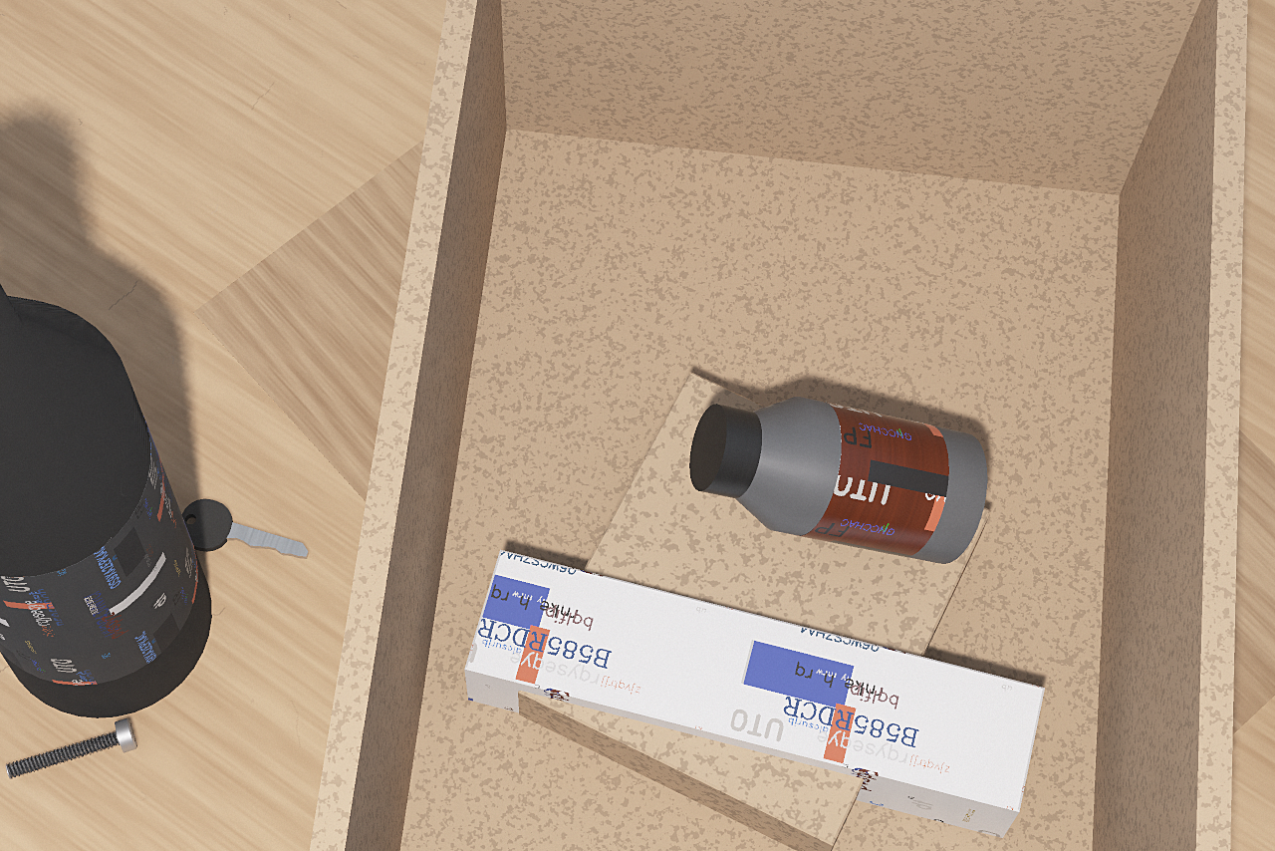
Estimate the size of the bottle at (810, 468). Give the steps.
Real size ≈ 10.2 cm
Edge pixels: (691, 444), (984, 503)
Apparent size = √((984 - 691)² + (503 - 444)²) = 299 px
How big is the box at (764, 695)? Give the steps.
Real size ≈ 19.4 cm
Edge pixels: (478, 622), (1028, 764)
Apparent size = √((1028 - 478)² + (764 - 622)²) = 568 px
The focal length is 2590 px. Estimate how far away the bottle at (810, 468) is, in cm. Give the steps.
Depth = focal length × real size / apparent size = 2590 × 10.2 / 299 = 88.4 cm
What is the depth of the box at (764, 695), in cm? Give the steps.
Depth = focal length × real size / apparent size = 2590 × 19.4 / 568 = 88.5 cm
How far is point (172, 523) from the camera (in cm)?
84.2
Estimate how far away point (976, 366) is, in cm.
97.8
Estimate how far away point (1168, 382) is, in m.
0.859
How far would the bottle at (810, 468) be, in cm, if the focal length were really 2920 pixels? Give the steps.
Depth = focal length × real size / apparent size = 2920 × 10.2 / 299 = 99.6 cm
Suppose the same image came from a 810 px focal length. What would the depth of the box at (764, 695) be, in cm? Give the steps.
Depth = focal length × real size / apparent size = 810 × 19.4 / 568 = 27.7 cm
